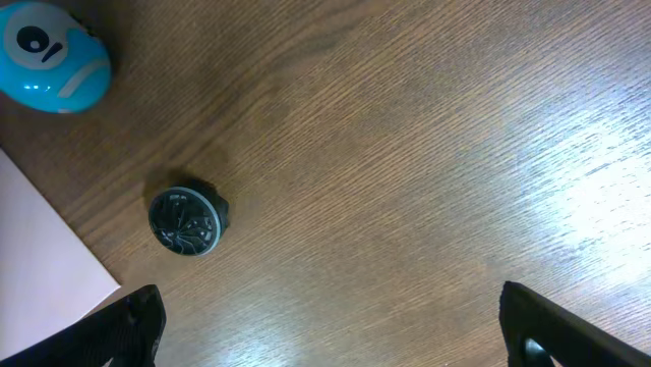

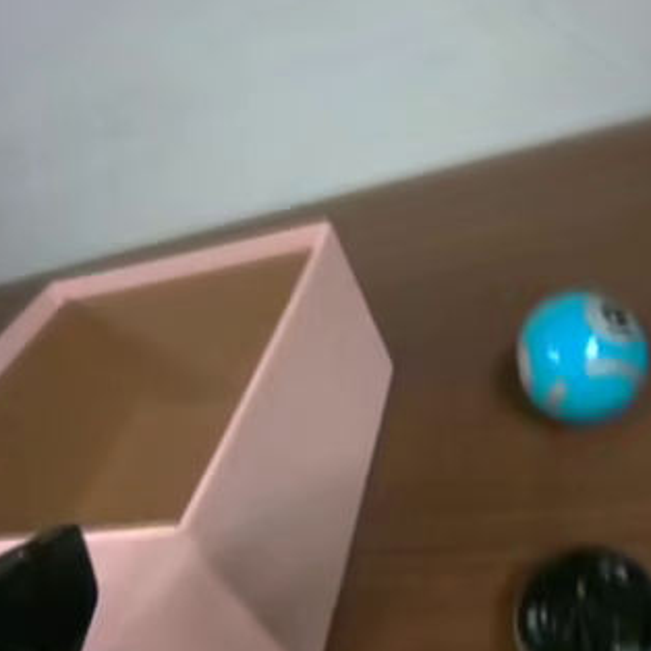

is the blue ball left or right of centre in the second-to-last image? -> Left
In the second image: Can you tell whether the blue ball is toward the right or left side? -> Right
